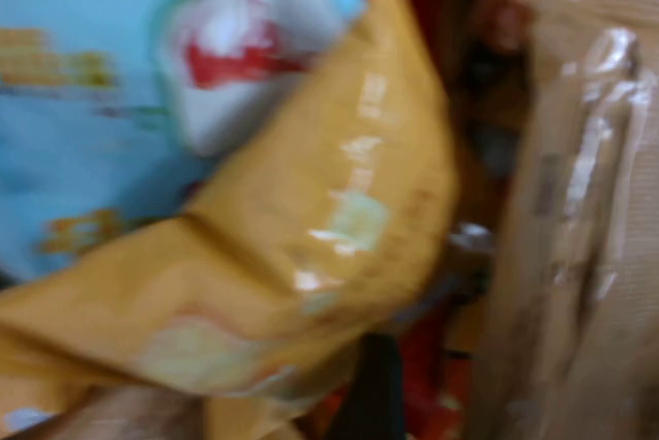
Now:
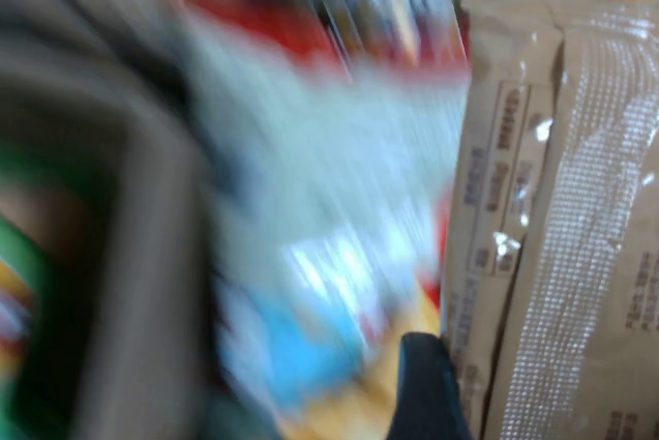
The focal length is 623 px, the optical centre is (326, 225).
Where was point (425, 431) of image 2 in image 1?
on the gripper
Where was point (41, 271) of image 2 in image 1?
out of view
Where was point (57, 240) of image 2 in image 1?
out of view
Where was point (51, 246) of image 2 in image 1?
out of view
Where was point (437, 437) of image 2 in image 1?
on the gripper
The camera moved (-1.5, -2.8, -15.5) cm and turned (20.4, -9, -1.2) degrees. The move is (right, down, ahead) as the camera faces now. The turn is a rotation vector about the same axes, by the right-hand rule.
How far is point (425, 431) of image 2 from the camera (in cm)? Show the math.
Same point in image 1: it moves with the camera, so can't triangulate
Depth ~ 7.9 cm
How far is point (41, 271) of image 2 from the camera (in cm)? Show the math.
Same point in image 1: out of view, so can't triangulate
Depth ~ 29.4 cm
